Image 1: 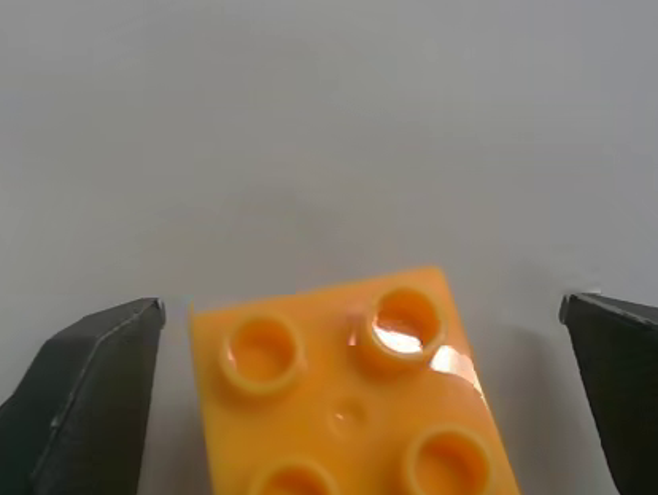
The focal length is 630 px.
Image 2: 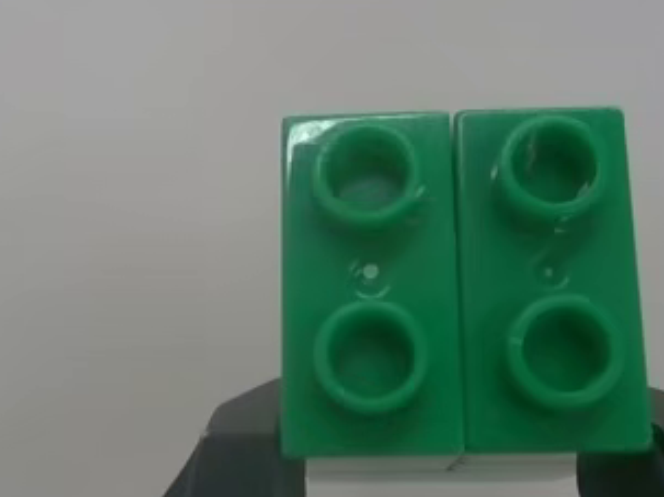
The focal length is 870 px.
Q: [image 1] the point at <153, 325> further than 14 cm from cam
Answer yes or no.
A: No.
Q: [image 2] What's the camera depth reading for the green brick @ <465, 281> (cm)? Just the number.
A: 7.8
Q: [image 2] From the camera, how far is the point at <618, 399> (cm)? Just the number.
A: 7.3
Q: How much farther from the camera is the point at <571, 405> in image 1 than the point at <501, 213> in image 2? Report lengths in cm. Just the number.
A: 2.3
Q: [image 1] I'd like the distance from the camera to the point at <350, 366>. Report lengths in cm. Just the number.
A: 8.2
